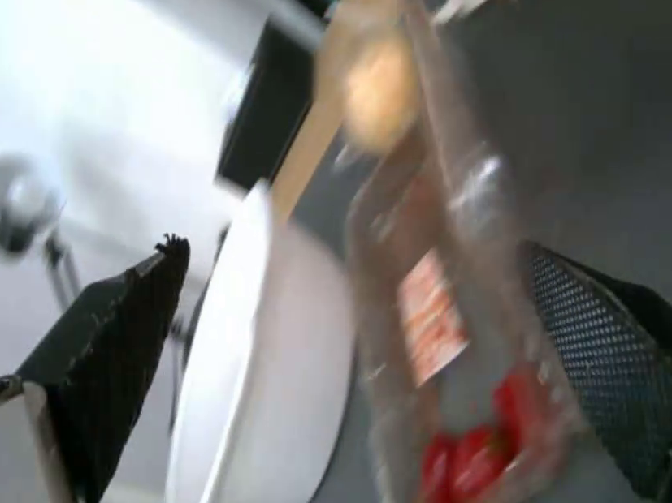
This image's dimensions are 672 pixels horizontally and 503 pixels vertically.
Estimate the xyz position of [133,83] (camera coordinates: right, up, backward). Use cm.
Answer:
(-38.5, 24.0, -73.5)

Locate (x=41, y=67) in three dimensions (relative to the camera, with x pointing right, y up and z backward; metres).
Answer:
(-0.548, 0.257, -0.712)

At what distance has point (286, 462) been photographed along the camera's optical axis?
28.8 cm

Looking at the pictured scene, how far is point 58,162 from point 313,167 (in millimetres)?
651

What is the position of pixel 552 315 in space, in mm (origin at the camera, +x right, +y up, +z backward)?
(58, -13, -108)

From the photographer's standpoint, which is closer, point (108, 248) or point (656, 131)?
point (656, 131)

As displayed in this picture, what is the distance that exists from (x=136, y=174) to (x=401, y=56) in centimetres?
73.8

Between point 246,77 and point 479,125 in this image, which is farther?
point 246,77

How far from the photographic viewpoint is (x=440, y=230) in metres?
0.267

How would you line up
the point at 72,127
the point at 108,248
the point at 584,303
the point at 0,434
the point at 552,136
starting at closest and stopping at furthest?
the point at 0,434
the point at 584,303
the point at 552,136
the point at 72,127
the point at 108,248

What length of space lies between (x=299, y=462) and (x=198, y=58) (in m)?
0.606

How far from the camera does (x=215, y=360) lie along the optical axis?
17.90 inches

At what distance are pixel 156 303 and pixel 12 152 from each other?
3.231 feet

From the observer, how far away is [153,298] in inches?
3.96

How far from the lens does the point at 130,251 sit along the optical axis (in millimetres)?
1009

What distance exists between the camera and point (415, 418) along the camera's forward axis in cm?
23.2

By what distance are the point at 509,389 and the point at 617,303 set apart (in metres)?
0.100

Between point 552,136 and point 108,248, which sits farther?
point 108,248

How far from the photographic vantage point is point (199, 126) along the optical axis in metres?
0.791

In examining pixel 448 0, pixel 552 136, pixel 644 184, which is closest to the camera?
pixel 644 184

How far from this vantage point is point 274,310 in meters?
0.269

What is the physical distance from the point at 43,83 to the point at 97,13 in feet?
0.590

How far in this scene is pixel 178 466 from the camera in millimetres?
379
